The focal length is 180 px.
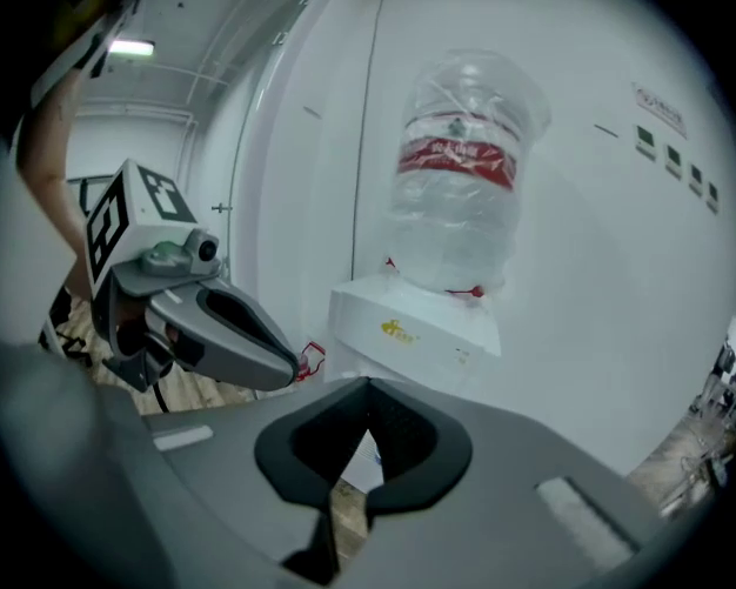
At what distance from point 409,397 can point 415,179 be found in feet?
0.900

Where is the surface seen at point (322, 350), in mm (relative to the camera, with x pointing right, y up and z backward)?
(-166, -207, -624)

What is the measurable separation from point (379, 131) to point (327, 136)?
0.791 ft

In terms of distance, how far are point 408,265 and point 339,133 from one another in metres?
0.611

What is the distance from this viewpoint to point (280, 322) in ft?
2.454

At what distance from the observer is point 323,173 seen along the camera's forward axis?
59.2 centimetres

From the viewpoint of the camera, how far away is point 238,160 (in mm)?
418

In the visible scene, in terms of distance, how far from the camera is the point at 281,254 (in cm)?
65.5

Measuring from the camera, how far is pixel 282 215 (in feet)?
1.967

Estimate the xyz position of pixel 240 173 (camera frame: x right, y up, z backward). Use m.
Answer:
(-0.409, 0.388, -0.430)

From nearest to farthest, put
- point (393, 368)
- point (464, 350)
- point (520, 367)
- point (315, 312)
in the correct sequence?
point (464, 350), point (393, 368), point (520, 367), point (315, 312)

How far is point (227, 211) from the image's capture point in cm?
49.0

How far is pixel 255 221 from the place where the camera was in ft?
1.747

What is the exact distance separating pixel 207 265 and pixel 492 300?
485mm

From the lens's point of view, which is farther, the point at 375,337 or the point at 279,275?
the point at 279,275

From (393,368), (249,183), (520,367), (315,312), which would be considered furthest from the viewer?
(315,312)

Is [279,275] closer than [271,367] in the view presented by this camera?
No

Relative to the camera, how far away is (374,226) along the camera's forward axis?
0.529 metres

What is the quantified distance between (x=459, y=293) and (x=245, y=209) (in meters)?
0.667

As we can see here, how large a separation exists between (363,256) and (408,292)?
0.302 m

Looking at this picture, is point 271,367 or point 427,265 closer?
point 271,367

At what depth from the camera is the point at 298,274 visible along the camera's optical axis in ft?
2.449

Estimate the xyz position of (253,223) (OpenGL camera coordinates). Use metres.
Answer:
(-0.397, 0.244, -0.529)
